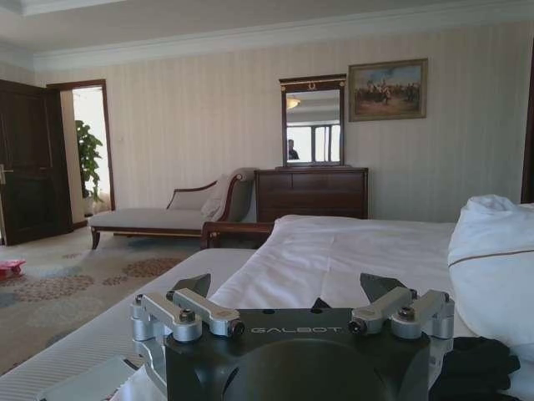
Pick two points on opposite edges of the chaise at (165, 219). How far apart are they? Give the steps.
Physical size: about 190.6 cm
Opposite edges: (92, 243), (250, 192)
Size in pixels = sqrt((250 - 92)^2 + (243 - 192)^2) = 166 px
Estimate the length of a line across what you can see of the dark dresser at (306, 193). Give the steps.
Physical size: about 112.6 cm
Opposite edges: (256, 195), (367, 191)
Size in pixels = sqrt((367 - 256)^2 + (195 - 191)^2) = 111 px
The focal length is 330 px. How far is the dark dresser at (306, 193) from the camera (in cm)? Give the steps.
Distance = focal length * physical size / size in pixels = 330 * 112.6 / 111 = 334.8 cm
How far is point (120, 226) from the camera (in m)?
3.670
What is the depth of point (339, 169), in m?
3.258
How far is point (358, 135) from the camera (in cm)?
362.5
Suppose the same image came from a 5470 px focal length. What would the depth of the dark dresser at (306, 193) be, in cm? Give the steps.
Distance = focal length * physical size / size in pixels = 5470 * 112.6 / 111 = 5548.8 cm
